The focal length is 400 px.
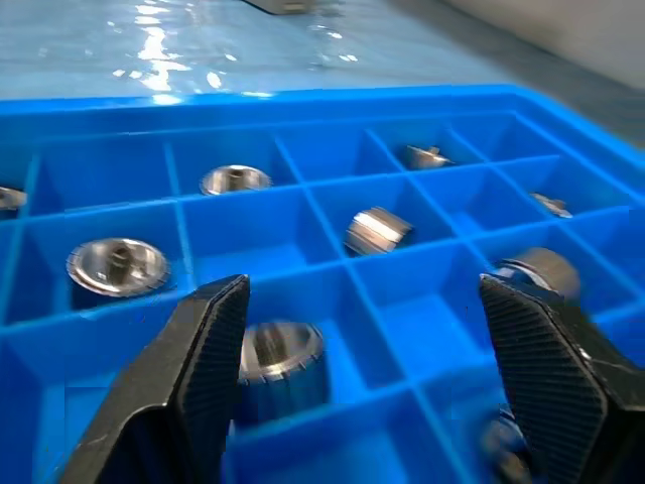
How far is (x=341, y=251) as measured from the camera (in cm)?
15.8

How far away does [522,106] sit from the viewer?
0.819 ft

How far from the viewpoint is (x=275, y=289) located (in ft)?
0.472

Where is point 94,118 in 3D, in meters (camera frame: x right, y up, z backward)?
(-0.095, 0.054, -0.165)

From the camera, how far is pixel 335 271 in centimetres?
14.9

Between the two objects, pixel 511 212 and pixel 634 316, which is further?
pixel 511 212

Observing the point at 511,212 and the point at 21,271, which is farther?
the point at 511,212

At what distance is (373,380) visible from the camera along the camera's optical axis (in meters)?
0.138

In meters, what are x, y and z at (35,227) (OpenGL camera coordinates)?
(-0.104, 0.007, -0.145)

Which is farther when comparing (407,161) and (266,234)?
(407,161)

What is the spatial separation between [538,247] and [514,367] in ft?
0.404

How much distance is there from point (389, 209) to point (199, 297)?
0.135 meters

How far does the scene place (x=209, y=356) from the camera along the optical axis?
0.072 m

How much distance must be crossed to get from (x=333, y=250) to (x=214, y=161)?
0.080 metres

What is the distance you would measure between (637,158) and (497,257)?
0.311 feet

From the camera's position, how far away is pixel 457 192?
217 mm

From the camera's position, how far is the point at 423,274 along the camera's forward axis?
17.2cm

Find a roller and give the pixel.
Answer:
[277, 363]
